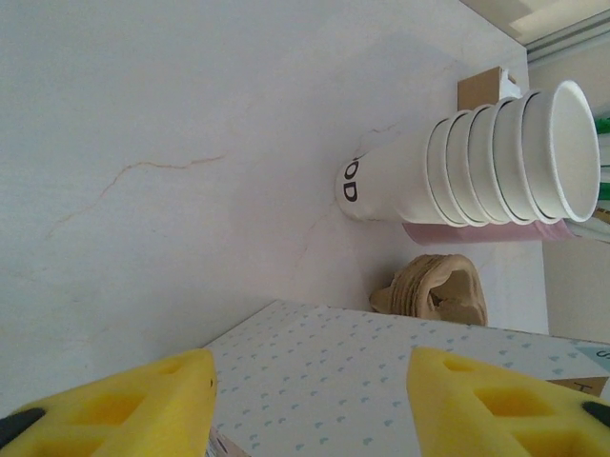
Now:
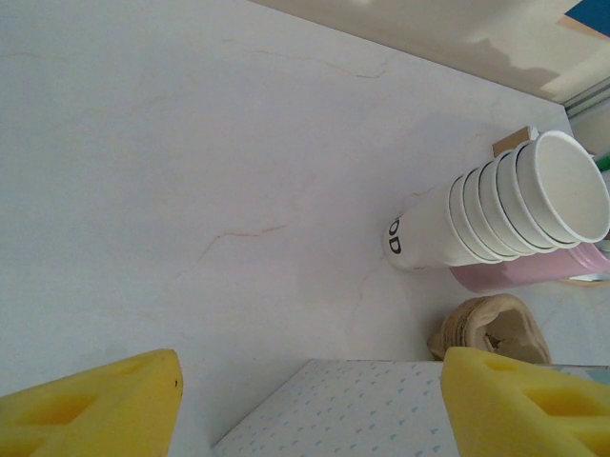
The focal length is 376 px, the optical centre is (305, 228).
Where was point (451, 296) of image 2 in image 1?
[398, 248]
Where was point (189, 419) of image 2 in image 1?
hidden
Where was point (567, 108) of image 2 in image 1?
[529, 51]
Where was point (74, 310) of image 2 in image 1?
out of view
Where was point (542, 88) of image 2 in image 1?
[512, 24]
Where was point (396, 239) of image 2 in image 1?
[353, 185]
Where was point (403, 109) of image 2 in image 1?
[374, 23]
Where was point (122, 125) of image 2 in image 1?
out of view
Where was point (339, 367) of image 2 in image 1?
[284, 351]
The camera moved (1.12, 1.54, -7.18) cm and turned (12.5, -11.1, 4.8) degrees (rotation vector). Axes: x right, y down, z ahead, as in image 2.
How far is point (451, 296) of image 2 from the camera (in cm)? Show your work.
Match in image 1: (398, 248)
Lens distortion: small
With the camera's turn undone = (398, 248) rotated by (-12.5, 11.1, -4.8) degrees = (491, 325)
Parallax in x = 491 - 451 = 40 px
Pixels from centre = 491 - 305 = 186 px
Depth = (focal length × move right - pixels from centre × move ahead) / parallax = (376 × 1.12 - 186 × (-7.18)) / 40 = (421.12 - (-1335.48)) / 40 = 1756.6 / 40 = 43.9 cm
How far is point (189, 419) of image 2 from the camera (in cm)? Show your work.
Match in image 1: hidden, so can't triangulate
Depth ≈ 28.4 cm
